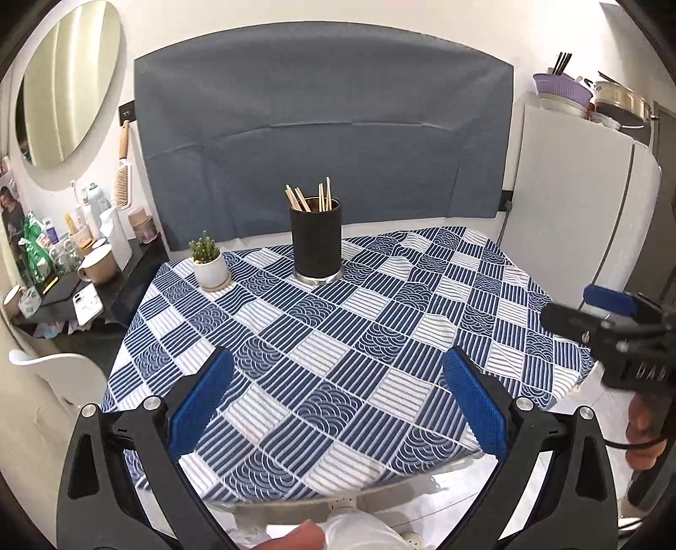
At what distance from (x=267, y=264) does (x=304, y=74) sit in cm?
49.5

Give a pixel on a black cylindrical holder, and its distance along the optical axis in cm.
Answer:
[316, 241], 50.6 cm

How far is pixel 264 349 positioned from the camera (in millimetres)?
413

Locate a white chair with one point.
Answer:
[55, 377]

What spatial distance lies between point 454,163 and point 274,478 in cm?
88.9

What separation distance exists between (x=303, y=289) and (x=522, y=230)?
842mm

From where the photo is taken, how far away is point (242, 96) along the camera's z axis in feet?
1.646

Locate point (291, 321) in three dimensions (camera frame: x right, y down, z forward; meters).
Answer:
(-0.084, 0.084, 0.467)

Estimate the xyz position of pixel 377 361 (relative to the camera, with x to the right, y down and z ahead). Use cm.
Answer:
(6.4, 13.7, 39.4)

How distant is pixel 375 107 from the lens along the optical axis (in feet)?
1.907

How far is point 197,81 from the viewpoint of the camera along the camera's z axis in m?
0.447

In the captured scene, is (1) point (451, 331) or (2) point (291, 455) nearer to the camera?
(2) point (291, 455)

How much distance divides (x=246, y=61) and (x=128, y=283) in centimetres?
61.1

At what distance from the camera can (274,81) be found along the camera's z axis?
19.57 inches

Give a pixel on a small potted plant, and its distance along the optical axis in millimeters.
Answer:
(208, 262), 509 millimeters

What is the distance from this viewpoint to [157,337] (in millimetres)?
416

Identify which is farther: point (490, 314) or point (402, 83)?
point (402, 83)

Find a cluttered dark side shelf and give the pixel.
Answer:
(76, 271)

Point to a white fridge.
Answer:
(579, 203)

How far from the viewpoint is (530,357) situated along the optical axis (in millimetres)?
368

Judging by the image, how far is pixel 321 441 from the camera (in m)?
0.286

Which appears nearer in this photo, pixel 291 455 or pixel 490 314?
pixel 291 455
